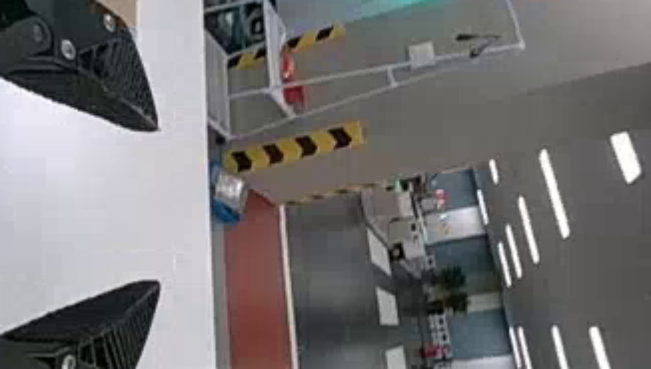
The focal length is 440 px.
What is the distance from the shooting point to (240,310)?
2422 millimetres

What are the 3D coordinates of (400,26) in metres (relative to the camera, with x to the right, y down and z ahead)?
(0.395, -0.836, 2.346)

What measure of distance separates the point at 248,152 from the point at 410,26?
1089mm

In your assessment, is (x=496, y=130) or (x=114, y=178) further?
(x=496, y=130)

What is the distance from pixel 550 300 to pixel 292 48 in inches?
289.18

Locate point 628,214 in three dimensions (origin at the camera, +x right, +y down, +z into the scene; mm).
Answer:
(2705, 271, 3900)

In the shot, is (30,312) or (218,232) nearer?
(30,312)

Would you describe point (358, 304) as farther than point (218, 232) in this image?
Yes

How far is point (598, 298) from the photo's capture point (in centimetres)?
515.7

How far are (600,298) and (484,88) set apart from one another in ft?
14.118

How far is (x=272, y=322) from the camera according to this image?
277.4cm

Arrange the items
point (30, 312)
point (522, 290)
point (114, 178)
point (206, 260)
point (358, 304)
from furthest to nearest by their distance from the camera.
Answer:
1. point (522, 290)
2. point (358, 304)
3. point (206, 260)
4. point (114, 178)
5. point (30, 312)

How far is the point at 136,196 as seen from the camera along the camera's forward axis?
1.445 ft

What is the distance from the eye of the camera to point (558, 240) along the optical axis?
652.5 cm

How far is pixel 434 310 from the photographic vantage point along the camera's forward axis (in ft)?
49.606

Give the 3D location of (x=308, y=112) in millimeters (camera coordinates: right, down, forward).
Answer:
(-91, -374, 2291)

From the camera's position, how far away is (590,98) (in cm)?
214.9

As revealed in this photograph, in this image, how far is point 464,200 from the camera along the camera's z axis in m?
14.637

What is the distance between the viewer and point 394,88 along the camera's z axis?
221.5 cm

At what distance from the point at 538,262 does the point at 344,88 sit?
731.3 centimetres

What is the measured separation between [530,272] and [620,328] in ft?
14.899

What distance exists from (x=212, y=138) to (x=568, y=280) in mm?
5997

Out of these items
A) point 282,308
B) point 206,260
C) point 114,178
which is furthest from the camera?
point 282,308
